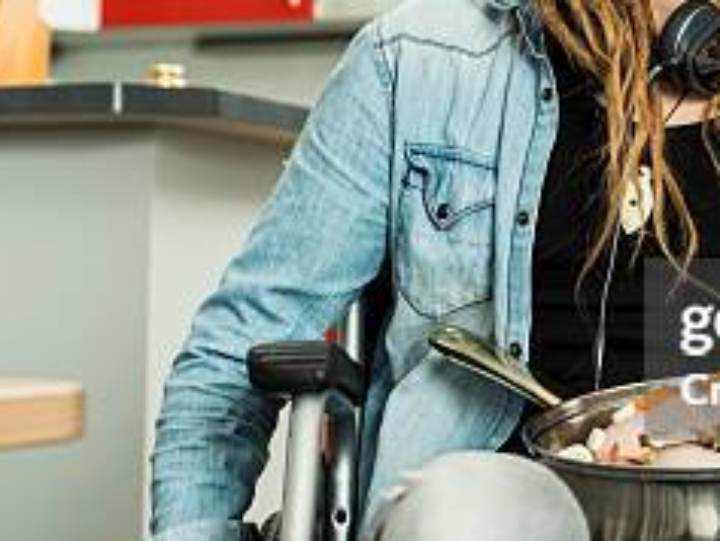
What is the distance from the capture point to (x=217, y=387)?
1359mm

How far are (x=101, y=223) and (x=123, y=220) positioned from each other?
3cm

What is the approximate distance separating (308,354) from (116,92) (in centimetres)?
121

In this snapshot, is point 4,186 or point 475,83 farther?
point 4,186

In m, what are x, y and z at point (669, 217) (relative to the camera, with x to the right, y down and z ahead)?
(0.22, -0.04, 1.38)

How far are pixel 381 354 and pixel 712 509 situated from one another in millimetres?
380

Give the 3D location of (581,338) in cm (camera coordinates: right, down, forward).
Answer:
(15, 5, 138)

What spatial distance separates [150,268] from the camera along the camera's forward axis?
2.47m

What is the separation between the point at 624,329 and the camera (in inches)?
54.1

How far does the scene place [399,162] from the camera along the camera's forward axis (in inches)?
56.1

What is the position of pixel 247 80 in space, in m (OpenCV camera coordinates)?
(-0.28, -0.48, 4.98)

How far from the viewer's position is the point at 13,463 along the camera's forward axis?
2562mm

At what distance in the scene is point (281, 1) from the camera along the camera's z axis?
468cm

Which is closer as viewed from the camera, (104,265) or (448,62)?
(448,62)

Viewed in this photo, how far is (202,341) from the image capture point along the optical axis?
54.1 inches

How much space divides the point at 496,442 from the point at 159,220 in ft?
3.88

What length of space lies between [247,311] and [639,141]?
0.97 ft

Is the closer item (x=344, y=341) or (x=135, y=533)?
(x=344, y=341)

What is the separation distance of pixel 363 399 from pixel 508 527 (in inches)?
14.3

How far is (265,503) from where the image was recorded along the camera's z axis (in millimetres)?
2681

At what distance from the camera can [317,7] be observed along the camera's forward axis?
15.3ft
